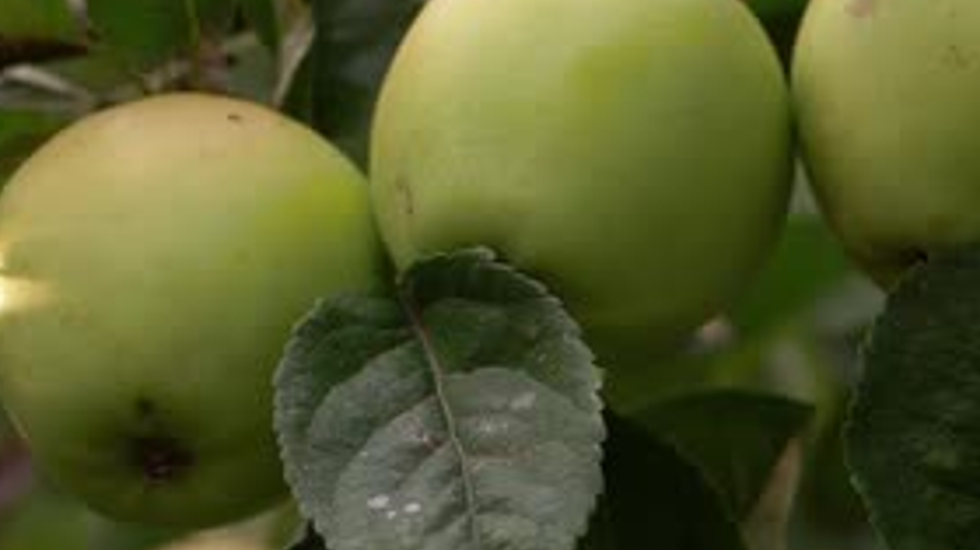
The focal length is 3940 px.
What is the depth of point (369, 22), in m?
0.708
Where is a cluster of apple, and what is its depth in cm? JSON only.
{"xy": [572, 173], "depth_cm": 61.4}
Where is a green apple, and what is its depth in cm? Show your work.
Position in the image: (166, 299)
Edges: (85, 499), (243, 103)
Span in the image = sqrt((243 - 85)^2 + (499 - 103)^2) = 426 px
Physical span ≈ 6.9 cm
Distance = focal length * physical span / span in the image = 3940 * 6.9 / 426 = 63.8 cm
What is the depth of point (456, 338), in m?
0.623
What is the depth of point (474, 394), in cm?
62.1
